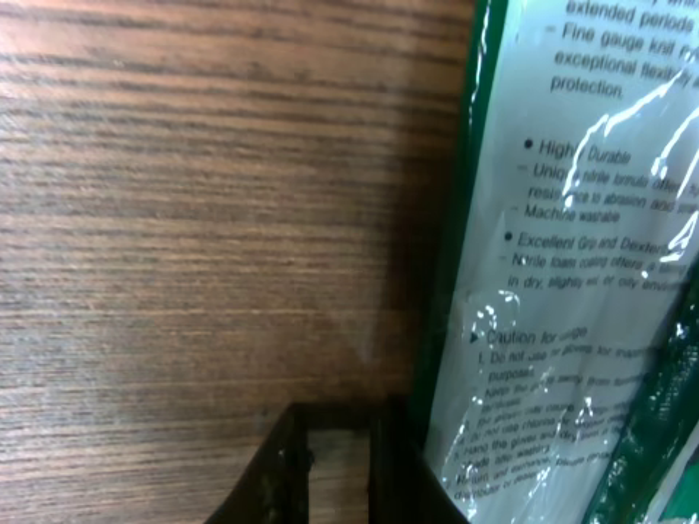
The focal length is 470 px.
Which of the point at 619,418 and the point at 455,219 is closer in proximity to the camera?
the point at 455,219

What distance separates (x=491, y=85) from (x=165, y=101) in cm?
5.0

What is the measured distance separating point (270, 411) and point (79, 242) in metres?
0.048

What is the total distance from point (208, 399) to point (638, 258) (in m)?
0.086

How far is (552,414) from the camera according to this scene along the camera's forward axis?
96 millimetres

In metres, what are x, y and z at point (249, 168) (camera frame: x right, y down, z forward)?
(-0.017, -0.016, 0.079)

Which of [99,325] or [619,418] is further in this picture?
[619,418]

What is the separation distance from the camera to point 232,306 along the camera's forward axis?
8.6 centimetres

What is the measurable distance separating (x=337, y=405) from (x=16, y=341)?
0.196 feet

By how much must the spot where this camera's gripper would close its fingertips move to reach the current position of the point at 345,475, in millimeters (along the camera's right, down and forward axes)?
(2, 14, 10)

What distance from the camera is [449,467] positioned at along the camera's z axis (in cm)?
9.1

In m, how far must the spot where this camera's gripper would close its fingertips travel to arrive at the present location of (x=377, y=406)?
0.011

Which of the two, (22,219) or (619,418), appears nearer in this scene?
(22,219)

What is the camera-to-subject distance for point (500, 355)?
86 mm

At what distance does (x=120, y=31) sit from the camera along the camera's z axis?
68mm

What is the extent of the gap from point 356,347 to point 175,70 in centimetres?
5.9

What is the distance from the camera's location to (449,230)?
0.270 feet

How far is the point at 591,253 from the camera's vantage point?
84 millimetres

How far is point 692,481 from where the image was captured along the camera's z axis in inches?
4.58

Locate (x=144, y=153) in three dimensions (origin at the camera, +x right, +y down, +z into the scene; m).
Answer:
(-0.033, -0.017, 0.074)

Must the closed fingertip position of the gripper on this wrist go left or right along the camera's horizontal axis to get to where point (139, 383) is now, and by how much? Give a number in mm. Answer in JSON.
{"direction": "left", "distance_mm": 37}

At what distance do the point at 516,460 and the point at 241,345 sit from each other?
0.200 feet

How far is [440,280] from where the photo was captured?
85 millimetres

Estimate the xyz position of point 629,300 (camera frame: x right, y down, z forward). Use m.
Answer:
(0.054, 0.007, 0.092)

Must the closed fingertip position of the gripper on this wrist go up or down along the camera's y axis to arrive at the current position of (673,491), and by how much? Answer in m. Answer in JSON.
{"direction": "down", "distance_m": 0.022}
